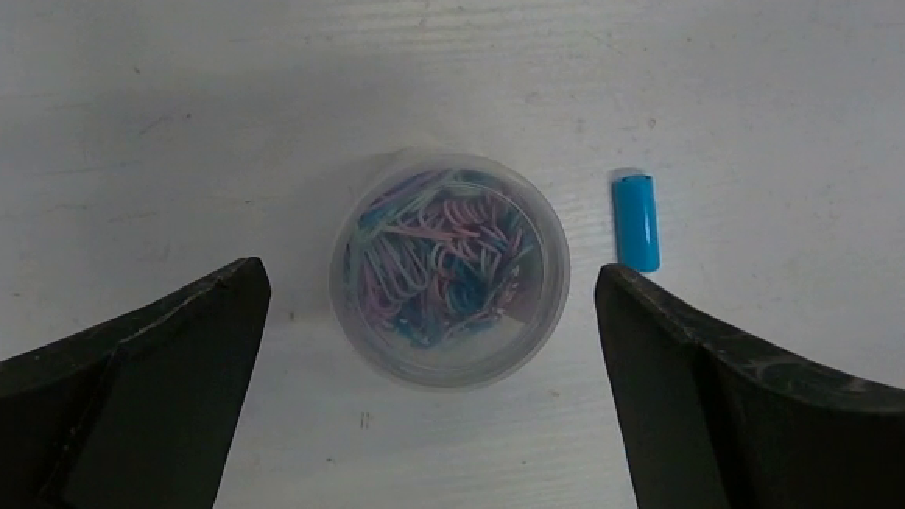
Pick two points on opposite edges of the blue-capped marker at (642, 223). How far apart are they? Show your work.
Actual size ≈ 1.3 cm
Edges: (616, 225), (657, 222)
Size in pixels = √((657 − 616)² + (225 − 222)²) = 41 px
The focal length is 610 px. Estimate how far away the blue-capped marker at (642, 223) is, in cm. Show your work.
Distance from the camera = focal length × actual size / size in pixels = 610 × 1.3 / 41 = 19.3 cm
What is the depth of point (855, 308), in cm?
22.4
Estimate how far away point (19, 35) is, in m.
0.17
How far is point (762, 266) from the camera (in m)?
0.22
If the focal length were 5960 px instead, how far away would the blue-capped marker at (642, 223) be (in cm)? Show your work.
Distance from the camera = focal length × actual size / size in pixels = 5960 × 1.3 / 41 = 189.0 cm
